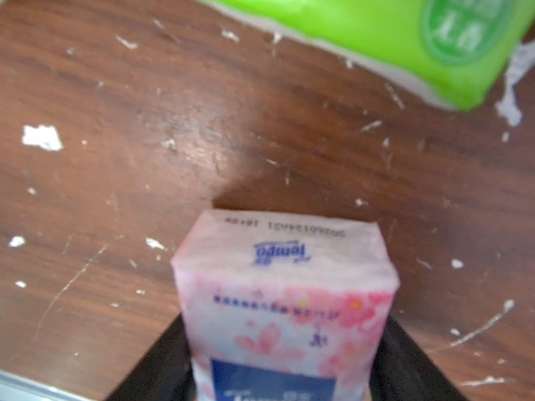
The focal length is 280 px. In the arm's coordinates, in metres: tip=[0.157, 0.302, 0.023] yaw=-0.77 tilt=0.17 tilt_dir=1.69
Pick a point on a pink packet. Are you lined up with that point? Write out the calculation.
Pink packet: at (284, 291)
Going straight down, the gripper lands at: (280, 327)
Gap right in the picture ≈ 0.002 m
Gap up in the picture ≈ 0.034 m
Picture right, in the arm's axes = (cos(yaw), sin(yaw)) = (cos(-0.77), sin(-0.77)) = (0.718, -0.696)
Picture up, in the arm's axes = (-sin(yaw), cos(yaw)) = (0.696, 0.718)
Move = gap right × picture right + gap up × picture up = 0.002 × (0.718, -0.696) + 0.034 × (0.696, 0.718) = (0.025, 0.023) m
Target = tip + move = (0.157, 0.302) + (0.025, 0.023) = (0.182, 0.325) m
Length of the move = √(0.025² + 0.023²) = 0.034 m
Lined up (within 0.02 m)? 0.034 ≥ 0.02, so no
